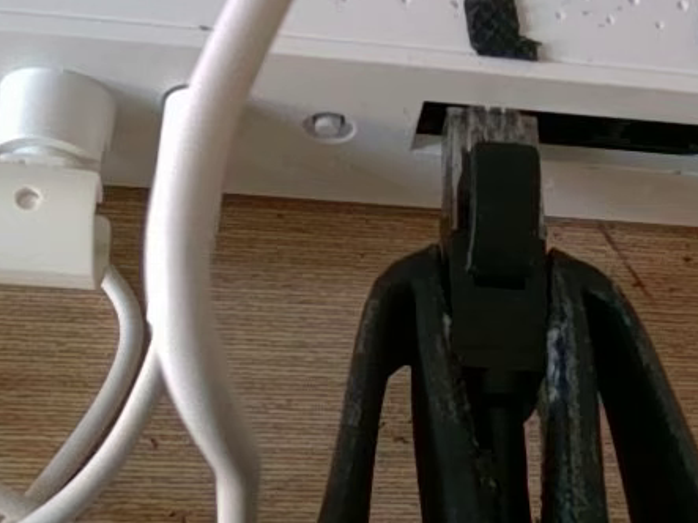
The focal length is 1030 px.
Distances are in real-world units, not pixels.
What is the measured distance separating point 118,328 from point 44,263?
0.025 meters

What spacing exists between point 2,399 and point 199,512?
3.2 cm

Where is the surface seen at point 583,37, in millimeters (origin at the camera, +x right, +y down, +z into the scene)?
(31, -29, 133)

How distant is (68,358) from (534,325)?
69 mm

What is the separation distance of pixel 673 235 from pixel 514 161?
0.054 meters

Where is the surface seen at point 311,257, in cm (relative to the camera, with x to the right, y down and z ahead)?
(-0.6, 0.0, 15.7)

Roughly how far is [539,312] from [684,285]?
5.3cm

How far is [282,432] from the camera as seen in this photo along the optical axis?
5.69 inches

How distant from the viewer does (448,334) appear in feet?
0.371

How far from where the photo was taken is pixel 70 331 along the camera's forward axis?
14.9 cm

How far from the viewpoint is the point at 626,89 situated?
0.433 feet

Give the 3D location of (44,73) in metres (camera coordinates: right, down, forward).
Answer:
(-0.039, -0.024, 0.135)

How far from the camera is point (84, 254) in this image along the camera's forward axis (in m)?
0.126

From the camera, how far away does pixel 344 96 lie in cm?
13.7

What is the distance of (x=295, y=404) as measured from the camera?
0.146 m

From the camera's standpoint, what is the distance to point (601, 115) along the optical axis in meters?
0.137

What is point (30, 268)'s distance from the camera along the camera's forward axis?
0.412 ft
